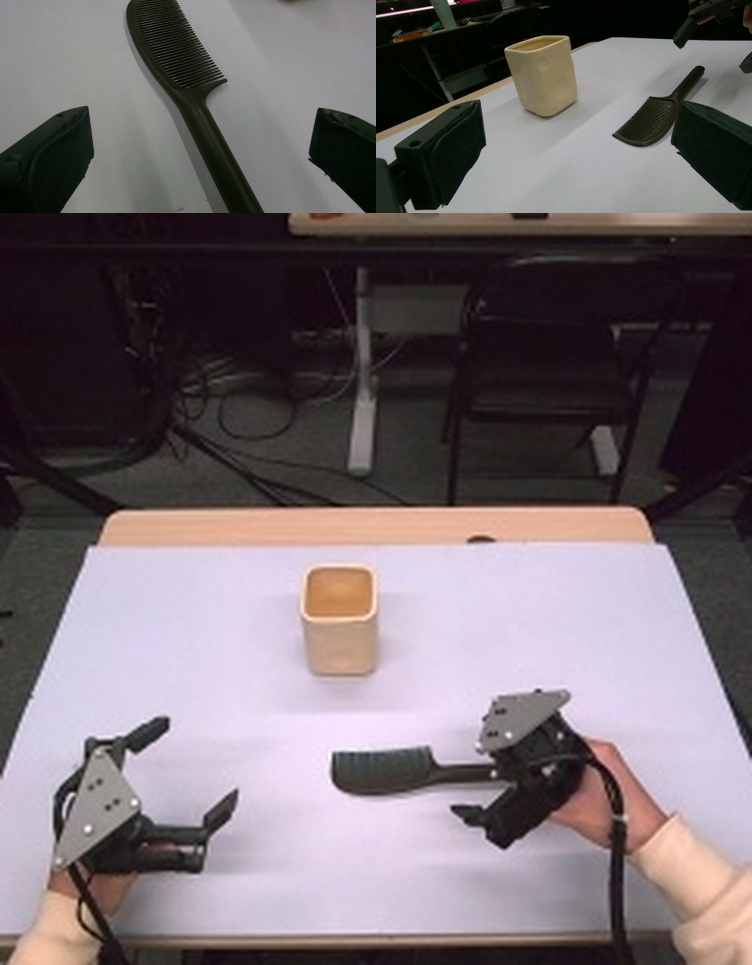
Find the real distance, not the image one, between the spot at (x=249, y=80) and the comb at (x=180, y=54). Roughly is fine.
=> about 2 inches
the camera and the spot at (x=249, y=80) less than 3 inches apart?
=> no
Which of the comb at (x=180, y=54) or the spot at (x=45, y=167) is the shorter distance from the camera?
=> the spot at (x=45, y=167)
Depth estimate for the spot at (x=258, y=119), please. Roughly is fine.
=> about 7 inches
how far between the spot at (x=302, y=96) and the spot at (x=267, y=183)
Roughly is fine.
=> about 3 inches
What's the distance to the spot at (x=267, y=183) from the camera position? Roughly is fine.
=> about 6 inches
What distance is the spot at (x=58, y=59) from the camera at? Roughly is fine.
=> about 7 inches
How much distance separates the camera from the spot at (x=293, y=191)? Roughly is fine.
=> about 6 inches
